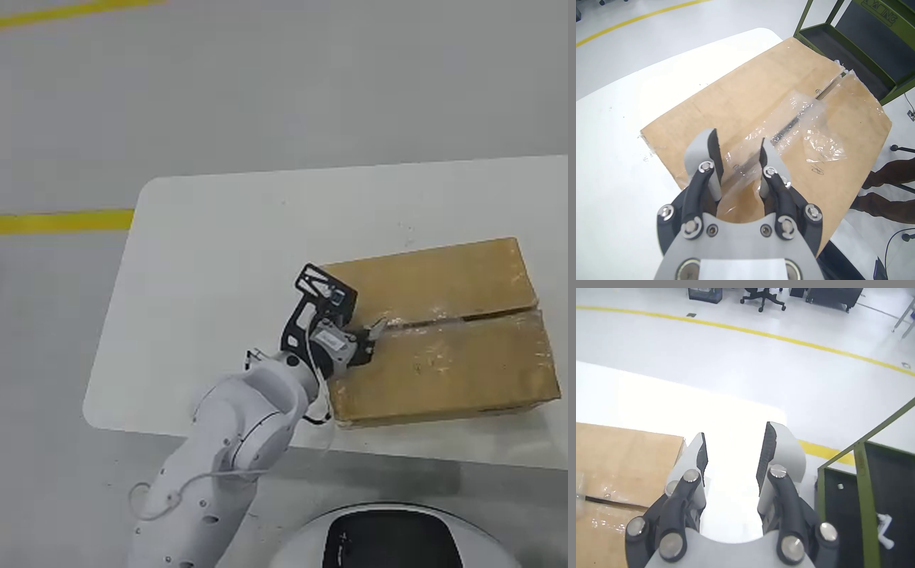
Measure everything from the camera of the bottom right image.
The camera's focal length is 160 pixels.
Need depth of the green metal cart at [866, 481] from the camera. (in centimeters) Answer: 60.8 cm
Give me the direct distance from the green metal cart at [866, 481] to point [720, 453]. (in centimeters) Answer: 57.3 cm
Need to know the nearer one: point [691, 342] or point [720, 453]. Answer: point [720, 453]
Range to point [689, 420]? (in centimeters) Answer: 48.5 cm
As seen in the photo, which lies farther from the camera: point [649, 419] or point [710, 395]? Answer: point [710, 395]
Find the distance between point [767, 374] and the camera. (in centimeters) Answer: 160.0 cm
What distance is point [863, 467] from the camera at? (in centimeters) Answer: 64.1 cm
